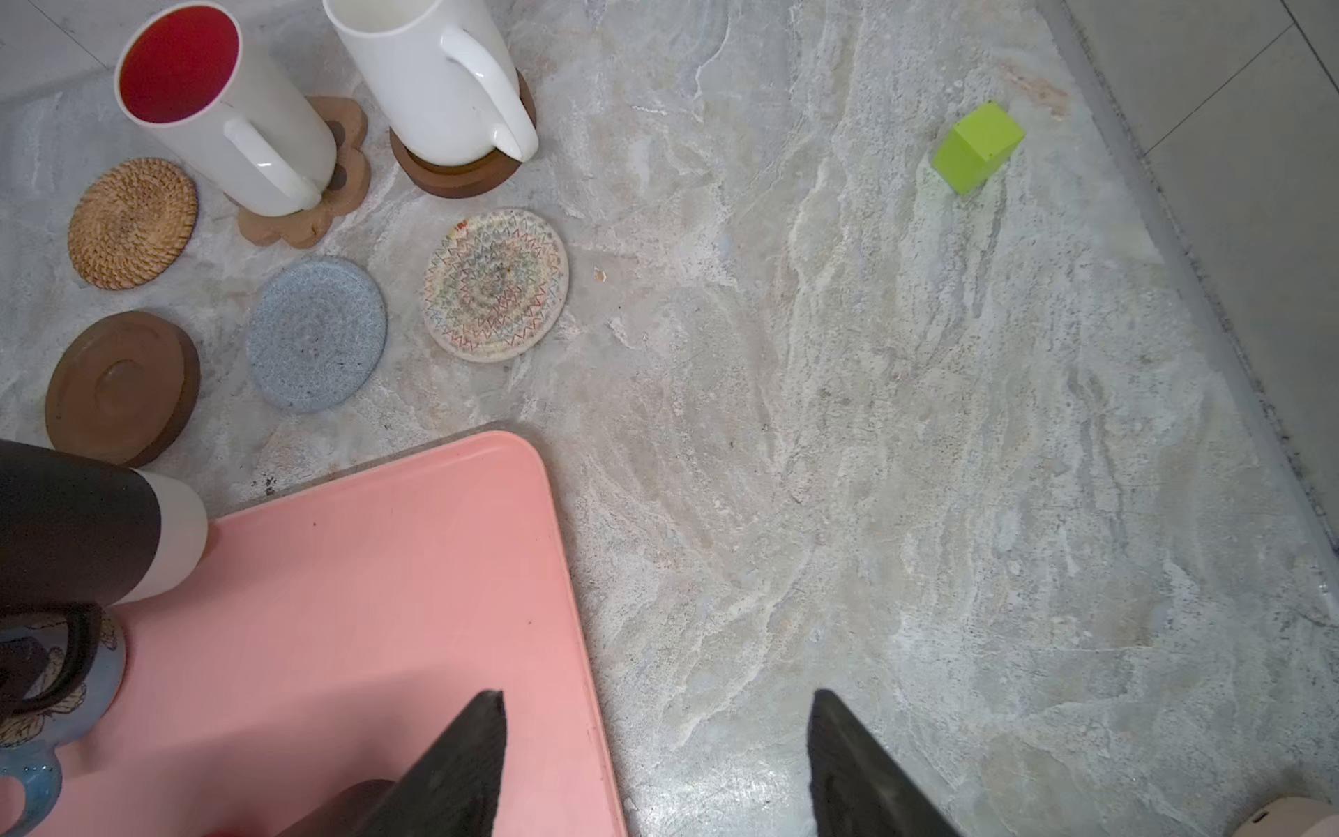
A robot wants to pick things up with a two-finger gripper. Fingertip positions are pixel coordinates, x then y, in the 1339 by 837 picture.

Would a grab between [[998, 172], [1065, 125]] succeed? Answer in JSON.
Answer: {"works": false, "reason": "finger_hits_object"}

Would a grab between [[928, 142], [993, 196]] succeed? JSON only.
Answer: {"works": true}

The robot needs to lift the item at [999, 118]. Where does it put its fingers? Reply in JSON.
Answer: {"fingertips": [[930, 137], [1003, 190]]}

